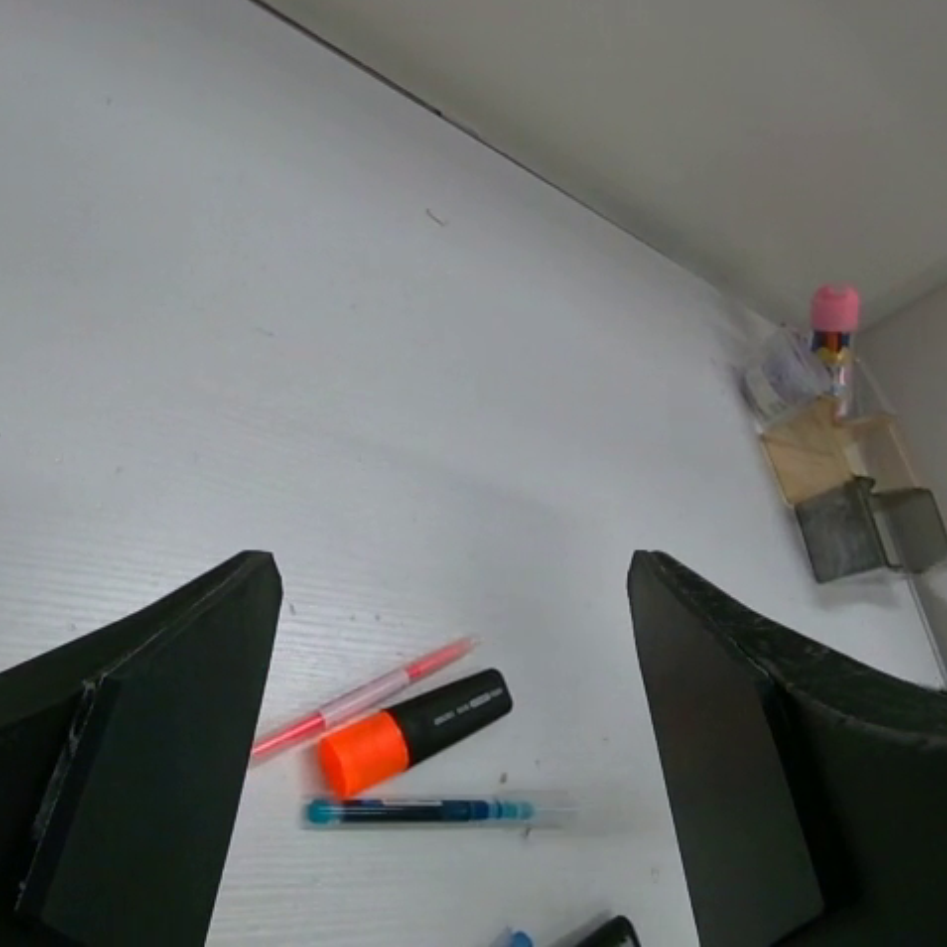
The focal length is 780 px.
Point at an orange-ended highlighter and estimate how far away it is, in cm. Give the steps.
Location: (372, 749)
Edges: (402, 704), (428, 757)
Apparent size = sqrt((428 - 402)^2 + (757 - 704)^2) = 59 px
Actual size: about 2.5 cm
Distance from the camera = focal length * actual size / apparent size = 780 * 2.5 / 59 = 33.1 cm
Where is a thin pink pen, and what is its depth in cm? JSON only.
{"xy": [390, 683], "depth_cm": 34.5}
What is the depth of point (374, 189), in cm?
50.5
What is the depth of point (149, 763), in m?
0.090
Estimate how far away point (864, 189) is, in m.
0.737
